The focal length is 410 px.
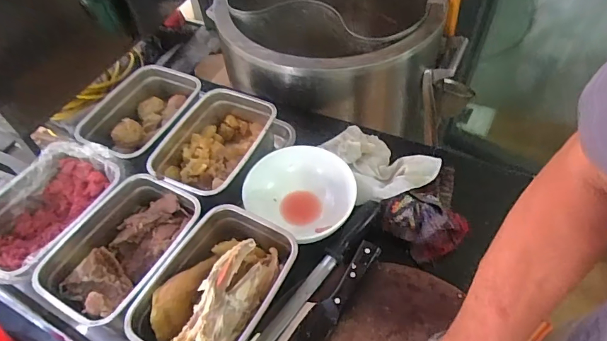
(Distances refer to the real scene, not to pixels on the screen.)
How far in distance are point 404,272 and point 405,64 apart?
0.426 meters

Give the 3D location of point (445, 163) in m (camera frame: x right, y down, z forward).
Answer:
(0.236, -0.011, 0.689)

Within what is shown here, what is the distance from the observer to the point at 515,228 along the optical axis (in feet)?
1.284

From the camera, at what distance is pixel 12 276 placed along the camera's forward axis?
54.1 centimetres

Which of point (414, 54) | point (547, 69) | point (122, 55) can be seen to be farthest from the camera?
point (122, 55)

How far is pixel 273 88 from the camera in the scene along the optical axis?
82.2 cm

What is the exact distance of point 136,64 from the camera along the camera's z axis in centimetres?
189.9

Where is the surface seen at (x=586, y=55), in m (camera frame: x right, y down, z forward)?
(1.059, -0.430, 1.546)

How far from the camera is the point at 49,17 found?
148.9 centimetres

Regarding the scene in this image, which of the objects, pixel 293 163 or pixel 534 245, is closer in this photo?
pixel 534 245

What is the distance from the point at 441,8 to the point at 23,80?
1586mm

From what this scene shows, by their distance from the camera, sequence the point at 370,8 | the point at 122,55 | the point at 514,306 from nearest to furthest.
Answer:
the point at 514,306 < the point at 370,8 < the point at 122,55

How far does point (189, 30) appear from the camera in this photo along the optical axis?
6.906ft

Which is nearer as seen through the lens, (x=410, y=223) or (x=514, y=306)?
(x=514, y=306)

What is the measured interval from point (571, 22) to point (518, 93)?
308 mm

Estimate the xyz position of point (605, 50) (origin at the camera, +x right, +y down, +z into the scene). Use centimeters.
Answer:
(111.8, -44.4, 153.4)

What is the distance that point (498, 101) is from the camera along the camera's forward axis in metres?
1.647

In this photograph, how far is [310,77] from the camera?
2.532 feet

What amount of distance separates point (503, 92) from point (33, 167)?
1.597 meters

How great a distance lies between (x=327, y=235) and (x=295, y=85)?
32.8 cm

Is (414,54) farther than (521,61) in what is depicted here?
No

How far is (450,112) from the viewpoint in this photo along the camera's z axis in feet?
3.208

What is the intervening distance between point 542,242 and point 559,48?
151.4 cm
